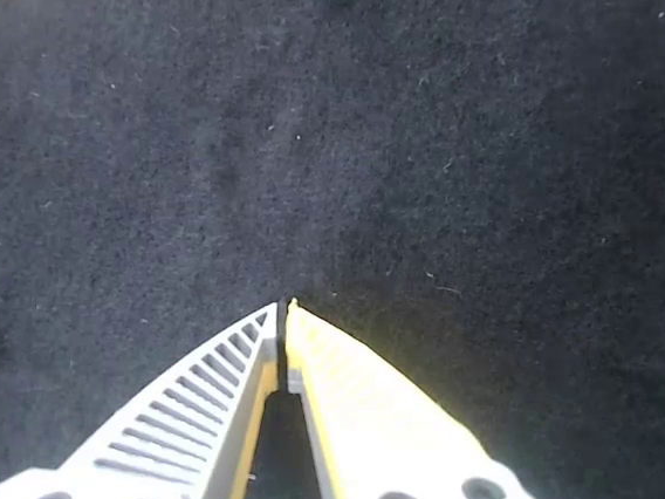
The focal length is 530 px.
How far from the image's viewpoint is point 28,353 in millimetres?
134

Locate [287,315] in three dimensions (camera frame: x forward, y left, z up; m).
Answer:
(0.129, 0.011, -0.016)

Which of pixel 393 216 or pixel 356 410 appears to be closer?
pixel 356 410

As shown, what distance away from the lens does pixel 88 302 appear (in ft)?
0.444

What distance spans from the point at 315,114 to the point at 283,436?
83mm

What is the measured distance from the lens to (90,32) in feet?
0.455

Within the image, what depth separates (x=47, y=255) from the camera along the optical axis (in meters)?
0.135

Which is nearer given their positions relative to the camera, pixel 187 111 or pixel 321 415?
pixel 321 415

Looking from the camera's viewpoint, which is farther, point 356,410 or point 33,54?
point 33,54

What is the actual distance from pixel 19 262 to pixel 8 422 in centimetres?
4.0

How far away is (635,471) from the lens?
139 millimetres

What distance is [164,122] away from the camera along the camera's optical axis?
0.454ft

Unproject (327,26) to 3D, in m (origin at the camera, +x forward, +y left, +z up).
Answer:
(0.142, 0.001, 0.060)

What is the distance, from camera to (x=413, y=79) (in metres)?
0.142

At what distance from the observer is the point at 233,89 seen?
14.0 centimetres

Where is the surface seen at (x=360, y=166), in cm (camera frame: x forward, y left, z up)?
(14.0, -0.7, 2.2)

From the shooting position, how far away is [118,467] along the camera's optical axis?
0.253 ft

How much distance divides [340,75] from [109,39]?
6.2cm

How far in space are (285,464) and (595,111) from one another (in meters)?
0.122

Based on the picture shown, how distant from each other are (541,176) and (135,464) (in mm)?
117

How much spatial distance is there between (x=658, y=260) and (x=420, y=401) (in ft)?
0.293
